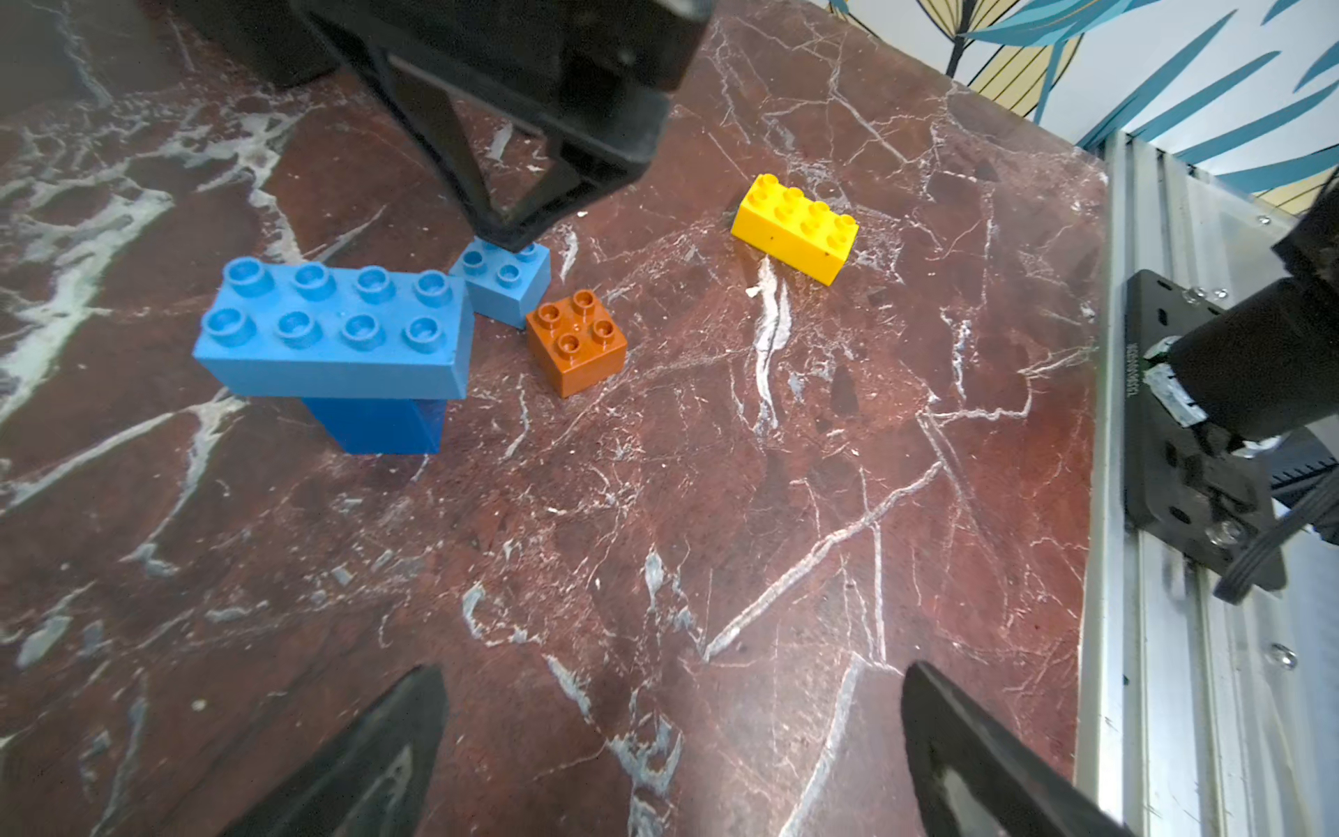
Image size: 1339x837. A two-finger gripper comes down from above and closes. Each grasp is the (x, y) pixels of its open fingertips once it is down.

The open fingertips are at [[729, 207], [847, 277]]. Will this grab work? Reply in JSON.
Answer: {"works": true}

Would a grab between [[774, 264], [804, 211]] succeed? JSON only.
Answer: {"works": true}

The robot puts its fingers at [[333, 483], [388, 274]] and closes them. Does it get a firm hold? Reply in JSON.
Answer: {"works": true}

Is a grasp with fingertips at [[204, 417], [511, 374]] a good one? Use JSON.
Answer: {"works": true}

